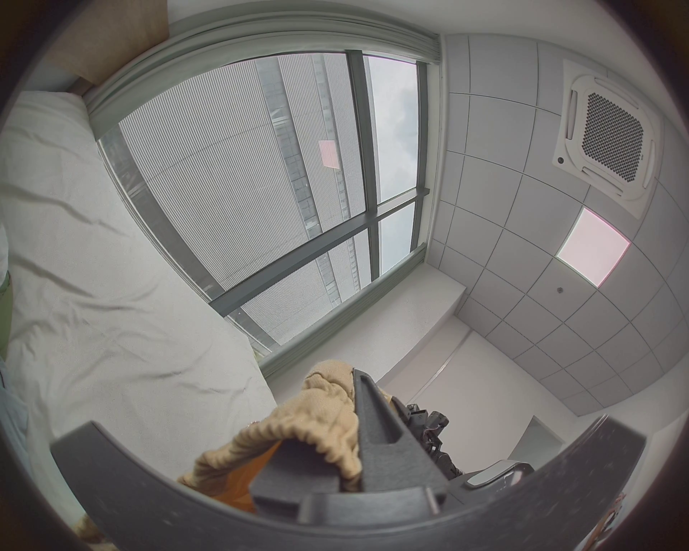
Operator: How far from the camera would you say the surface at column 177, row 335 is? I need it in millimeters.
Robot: Somewhere near 577 millimeters.
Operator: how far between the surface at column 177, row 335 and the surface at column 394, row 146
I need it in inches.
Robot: Around 85.6 inches, point to point.
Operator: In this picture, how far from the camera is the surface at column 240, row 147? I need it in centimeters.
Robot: Around 87.6 centimeters.
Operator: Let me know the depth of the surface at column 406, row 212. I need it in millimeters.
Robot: Roughly 2241 millimeters from the viewpoint.
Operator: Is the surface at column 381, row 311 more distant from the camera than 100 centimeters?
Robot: Yep.
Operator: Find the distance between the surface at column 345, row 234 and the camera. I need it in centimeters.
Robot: Its depth is about 163.6 centimeters.
